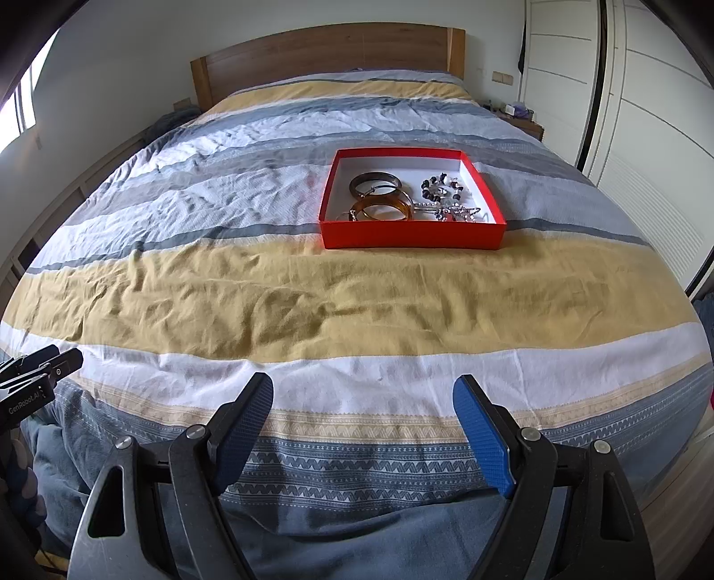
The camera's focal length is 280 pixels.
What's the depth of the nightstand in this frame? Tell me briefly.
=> Depth: 1249 mm.
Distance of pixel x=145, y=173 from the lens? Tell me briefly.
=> Looks like 621 mm.
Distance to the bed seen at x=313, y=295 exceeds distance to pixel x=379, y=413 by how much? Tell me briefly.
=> Depth difference is 86 mm.
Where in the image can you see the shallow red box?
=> x=413, y=234
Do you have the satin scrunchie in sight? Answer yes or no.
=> No.
